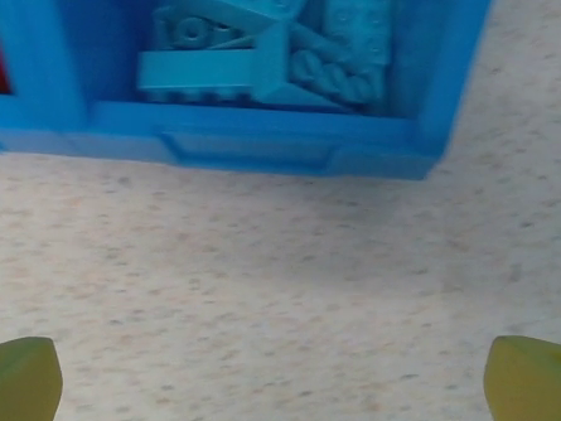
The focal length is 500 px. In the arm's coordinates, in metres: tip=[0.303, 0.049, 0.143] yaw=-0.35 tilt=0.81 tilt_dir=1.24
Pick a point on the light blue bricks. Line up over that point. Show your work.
Light blue bricks: pixel (262, 23)
Where the gripper would land: (278, 361)
Gap right in the picture ≈ -0.004 m
Gap up in the picture ≈ 0.145 m
Picture right, in the arm's axes = (cos(yaw), sin(yaw)) = (cos(-0.35), sin(-0.35)) = (0.939, -0.343)
Picture up, in the arm's axes = (-sin(yaw), cos(yaw)) = (0.343, 0.939)
Move = gap right * picture right + gap up * picture up = -0.004 * (0.939, -0.343) + 0.145 * (0.343, 0.939) = (0.046, 0.138) m
Target = tip + move = (0.303, 0.049) + (0.046, 0.138) = (0.349, 0.187) m
Distance to move = sqrt(0.046^2 + 0.138^2) = 0.145 m
Lined up to begin with (within 0.02 m)? 0.145 >= 0.02, so no
